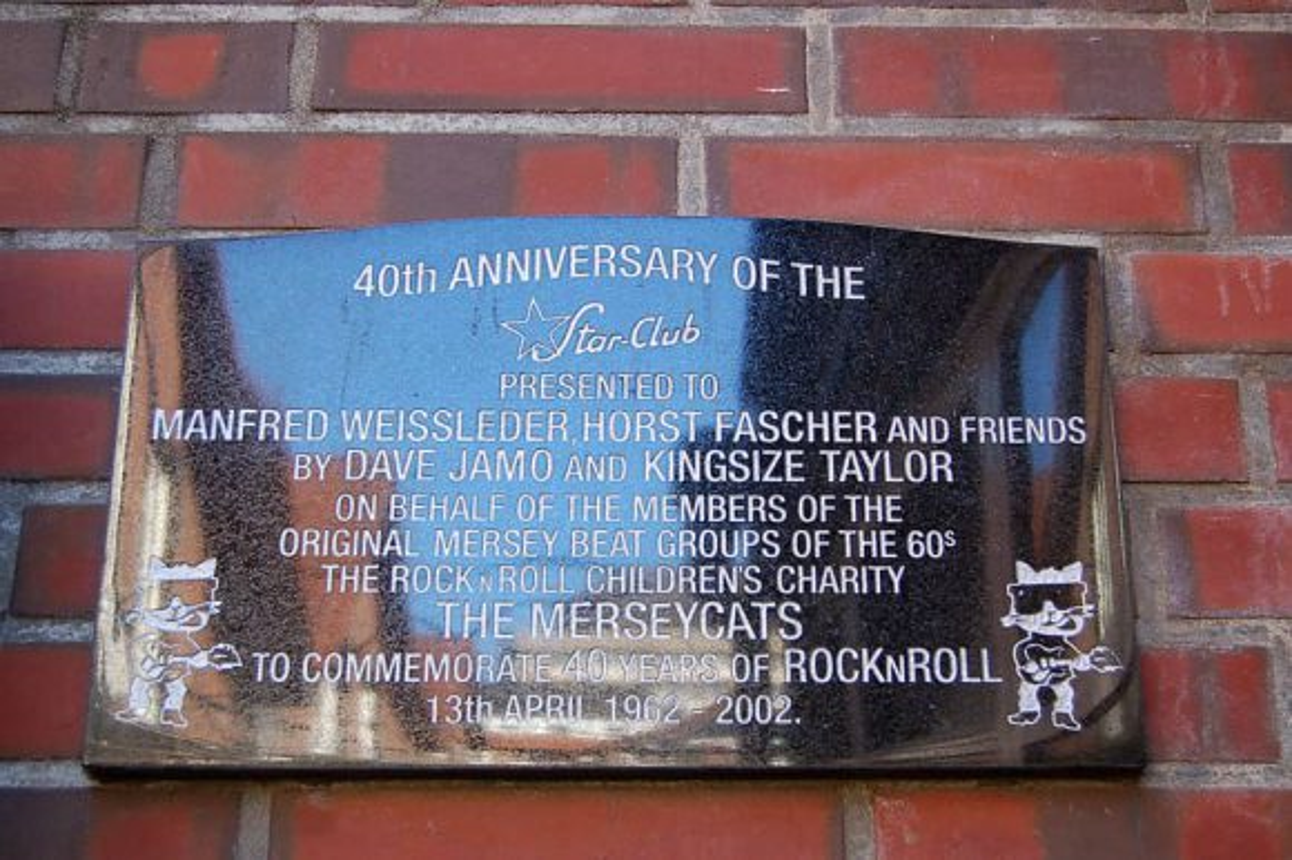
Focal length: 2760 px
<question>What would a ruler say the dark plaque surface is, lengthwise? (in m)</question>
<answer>0.45</answer>
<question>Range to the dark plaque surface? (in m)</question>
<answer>1.25</answer>
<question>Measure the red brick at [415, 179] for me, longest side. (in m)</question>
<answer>0.24</answer>
